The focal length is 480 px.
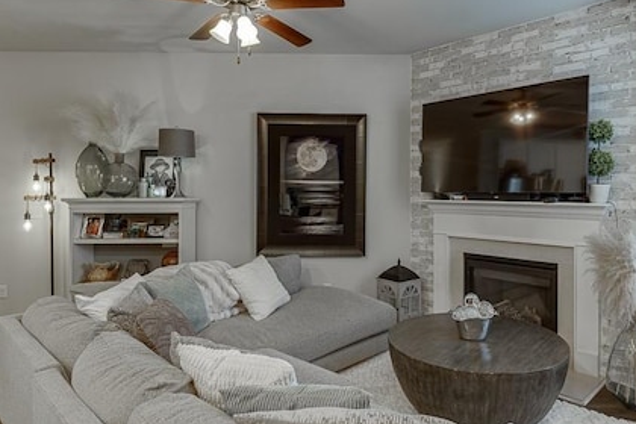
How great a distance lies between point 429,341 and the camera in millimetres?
2653

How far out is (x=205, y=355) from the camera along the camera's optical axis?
1.64 metres

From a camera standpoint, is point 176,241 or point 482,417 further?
point 176,241

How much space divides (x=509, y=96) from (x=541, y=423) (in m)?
2.35

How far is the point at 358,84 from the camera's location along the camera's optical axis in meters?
4.75

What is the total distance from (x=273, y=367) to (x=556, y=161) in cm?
275

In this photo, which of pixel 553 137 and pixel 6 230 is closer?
pixel 553 137

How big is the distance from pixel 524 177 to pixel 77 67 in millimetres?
4322

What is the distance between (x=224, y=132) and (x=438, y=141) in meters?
2.13

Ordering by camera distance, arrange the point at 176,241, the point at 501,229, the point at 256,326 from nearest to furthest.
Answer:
1. the point at 256,326
2. the point at 501,229
3. the point at 176,241

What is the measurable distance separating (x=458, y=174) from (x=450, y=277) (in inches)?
37.7

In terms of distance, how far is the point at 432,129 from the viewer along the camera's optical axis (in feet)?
14.0

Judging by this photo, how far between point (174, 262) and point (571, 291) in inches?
139

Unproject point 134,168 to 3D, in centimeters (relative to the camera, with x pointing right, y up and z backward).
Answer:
(-175, 42, -479)

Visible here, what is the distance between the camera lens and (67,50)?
4.86 meters

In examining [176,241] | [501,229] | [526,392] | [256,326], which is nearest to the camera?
[526,392]

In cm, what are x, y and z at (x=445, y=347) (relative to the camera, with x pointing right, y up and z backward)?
(69, -73, -256)

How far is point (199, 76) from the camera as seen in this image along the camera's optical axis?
16.0ft

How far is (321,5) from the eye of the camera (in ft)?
8.55

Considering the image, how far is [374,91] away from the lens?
474 centimetres

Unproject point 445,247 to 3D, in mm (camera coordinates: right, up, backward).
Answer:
(1179, -324, -4310)

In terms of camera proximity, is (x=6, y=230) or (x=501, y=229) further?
(x=6, y=230)

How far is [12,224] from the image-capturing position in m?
4.99
